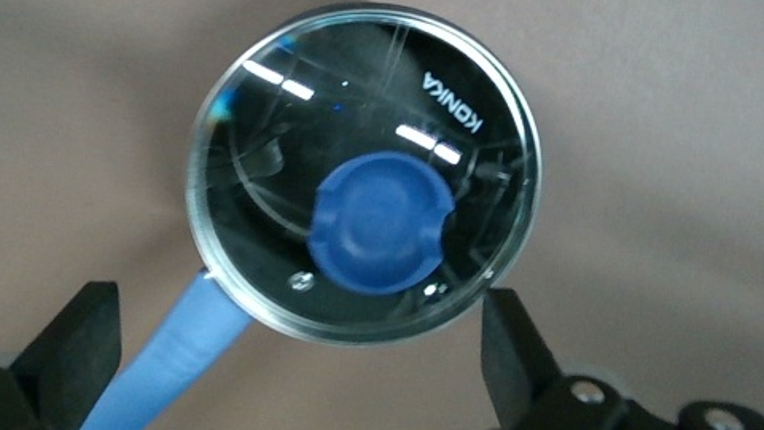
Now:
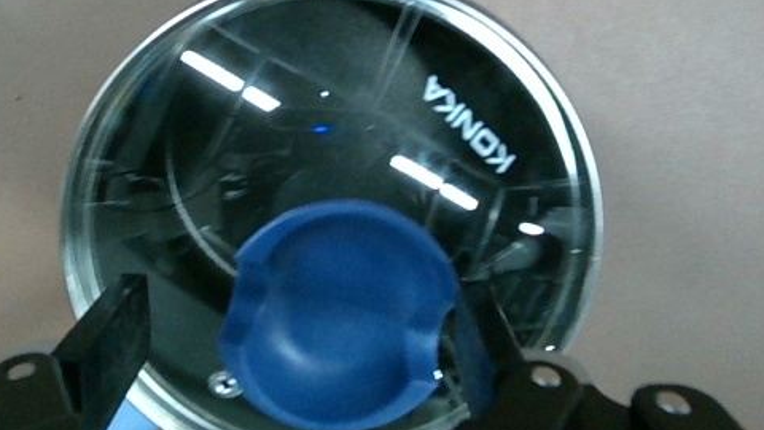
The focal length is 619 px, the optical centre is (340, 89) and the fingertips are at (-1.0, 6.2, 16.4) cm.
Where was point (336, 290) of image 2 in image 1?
[378, 205]
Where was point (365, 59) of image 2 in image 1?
[373, 58]
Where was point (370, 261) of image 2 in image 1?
[398, 187]
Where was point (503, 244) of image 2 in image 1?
[478, 180]
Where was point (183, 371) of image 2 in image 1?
[268, 278]
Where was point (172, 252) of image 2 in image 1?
[232, 196]
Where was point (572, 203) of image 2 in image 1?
[520, 150]
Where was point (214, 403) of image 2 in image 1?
[291, 299]
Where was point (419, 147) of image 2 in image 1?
[417, 119]
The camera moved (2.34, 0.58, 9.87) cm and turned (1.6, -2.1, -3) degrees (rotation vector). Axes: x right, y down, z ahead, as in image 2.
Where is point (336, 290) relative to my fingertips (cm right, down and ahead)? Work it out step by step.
Match in image 1: (378, 205)
Lens distortion: small
Without the rotation = (378, 205) rotated by (-1.6, 2.1, 3) degrees = (394, 226)
Shift in y = 226 − 290 = -64 px
Pixels from centre = 226 − 89 = 137 px
Depth = (focal length × move down − pixels from centre × move ahead) ÷ shift = (619 × 0.58 − 137 × 9.87) ÷ (-64) = (359.02 − 1352.19) ÷ (-64) = -993.17 ÷ (-64) = 15.5 cm
Right of the camera = (x − centre x) × depth ÷ focal length = (336 − 340) × 15.5 ÷ 619 = -0.1 cm
Down from the camera = (y − centre y) × depth ÷ focal length = (290 − 89) × 15.5 ÷ 619 = 5.0 cm
From the fingertips = (right, down, depth) − fingertips = (-0.1, 5.0, 15.5) − (-1.0, 6.2, 16.4) = (0.9, -1.2, -0.9) cm
Would closing now pinch that exact spot? maybe
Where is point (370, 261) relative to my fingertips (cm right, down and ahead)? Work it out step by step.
Match in image 1: (398, 187)
Lens distortion: small
Without the rotation = (398, 187) rotated by (-1.6, 2.1, 3) degrees = (416, 209)
Shift in y = 209 − 261 = -52 px
Pixels from centre = 209 − 89 = 120 px
Depth = (focal length × move down − pixels from centre × move ahead) ÷ shift = (619 × 0.58 − 120 × 9.87) ÷ (-52) = (359.02 − 1184.4) ÷ (-52) = -825.38 ÷ (-52) = 15.9 cm
Right of the camera = (x − centre x) × depth ÷ focal length = (370 − 340) × 15.9 ÷ 619 = 0.8 cm
Down from the camera = (y − centre y) × depth ÷ focal length = (261 − 89) × 15.9 ÷ 619 = 4.4 cm
From the fingertips = (right, down, depth) − fingertips = (0.8, 4.4, 15.9) − (-1.0, 6.2, 16.4) = (1.8, -1.8, -0.5) cm
Would closing now pinch that exact spot? no
